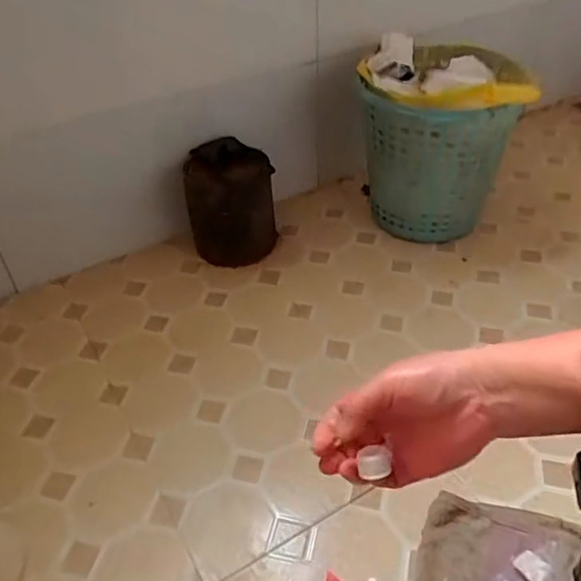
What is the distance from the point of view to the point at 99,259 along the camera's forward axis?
3.245 feet

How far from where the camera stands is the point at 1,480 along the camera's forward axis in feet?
2.217

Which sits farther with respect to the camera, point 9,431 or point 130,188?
point 130,188

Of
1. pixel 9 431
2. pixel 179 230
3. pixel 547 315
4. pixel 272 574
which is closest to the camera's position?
pixel 272 574

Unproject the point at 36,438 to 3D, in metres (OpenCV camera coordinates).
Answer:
(-0.316, 0.184, 0.710)

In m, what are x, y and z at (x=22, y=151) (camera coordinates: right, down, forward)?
(-0.414, -0.216, 0.884)

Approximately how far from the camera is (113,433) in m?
0.715

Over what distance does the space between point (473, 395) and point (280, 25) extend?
29.11 inches

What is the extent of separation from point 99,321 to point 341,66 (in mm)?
574

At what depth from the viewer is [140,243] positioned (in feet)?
3.344

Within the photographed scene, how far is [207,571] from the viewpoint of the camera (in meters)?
0.584

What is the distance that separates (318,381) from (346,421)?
38.0 cm

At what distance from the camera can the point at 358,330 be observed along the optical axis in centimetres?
82.6

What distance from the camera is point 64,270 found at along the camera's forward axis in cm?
96.0

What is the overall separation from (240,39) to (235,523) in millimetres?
725

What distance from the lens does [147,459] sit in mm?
685

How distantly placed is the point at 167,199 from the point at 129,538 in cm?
60.5

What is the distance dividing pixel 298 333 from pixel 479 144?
1.239 feet

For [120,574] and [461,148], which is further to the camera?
[461,148]

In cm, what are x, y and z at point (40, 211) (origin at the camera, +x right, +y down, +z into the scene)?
(-40.1, -12.6, 91.5)

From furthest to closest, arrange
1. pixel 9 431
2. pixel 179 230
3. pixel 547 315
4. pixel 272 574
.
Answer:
pixel 179 230, pixel 547 315, pixel 9 431, pixel 272 574

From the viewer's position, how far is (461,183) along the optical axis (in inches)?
34.76

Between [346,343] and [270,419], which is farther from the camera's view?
[346,343]
